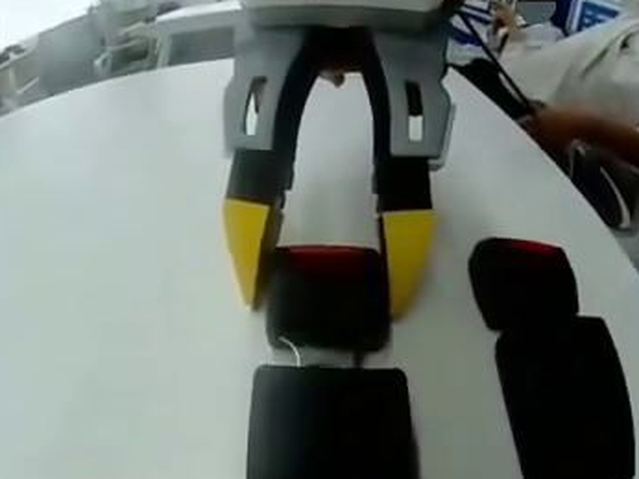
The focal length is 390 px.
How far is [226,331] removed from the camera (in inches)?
6.64

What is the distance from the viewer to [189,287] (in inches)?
7.48

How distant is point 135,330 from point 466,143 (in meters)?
0.311

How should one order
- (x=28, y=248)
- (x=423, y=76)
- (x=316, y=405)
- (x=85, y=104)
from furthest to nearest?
1. (x=85, y=104)
2. (x=28, y=248)
3. (x=423, y=76)
4. (x=316, y=405)

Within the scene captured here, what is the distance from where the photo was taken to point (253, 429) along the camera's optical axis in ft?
0.332

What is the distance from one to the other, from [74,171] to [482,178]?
13.74 inches

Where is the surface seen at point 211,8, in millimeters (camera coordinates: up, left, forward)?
(1384, 607, 1937)

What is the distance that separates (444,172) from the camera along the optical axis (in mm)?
290

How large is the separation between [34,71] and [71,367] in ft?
10.285

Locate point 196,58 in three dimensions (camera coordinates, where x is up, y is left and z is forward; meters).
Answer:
(1.104, 0.704, 2.063)

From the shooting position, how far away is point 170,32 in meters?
1.879

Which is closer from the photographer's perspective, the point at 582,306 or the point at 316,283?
the point at 316,283

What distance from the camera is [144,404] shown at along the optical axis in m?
0.138

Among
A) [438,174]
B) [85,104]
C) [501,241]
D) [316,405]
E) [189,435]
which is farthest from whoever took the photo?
[85,104]

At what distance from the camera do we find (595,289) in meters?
0.199

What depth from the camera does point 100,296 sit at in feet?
0.608

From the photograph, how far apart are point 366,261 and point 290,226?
0.072 m

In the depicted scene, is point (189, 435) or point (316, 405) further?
point (189, 435)

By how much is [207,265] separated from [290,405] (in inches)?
4.60

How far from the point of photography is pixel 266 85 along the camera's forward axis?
165mm

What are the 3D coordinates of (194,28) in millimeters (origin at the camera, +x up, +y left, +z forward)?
(1198, 664, 1861)

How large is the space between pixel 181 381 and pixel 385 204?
0.370 feet

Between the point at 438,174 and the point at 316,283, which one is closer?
the point at 316,283
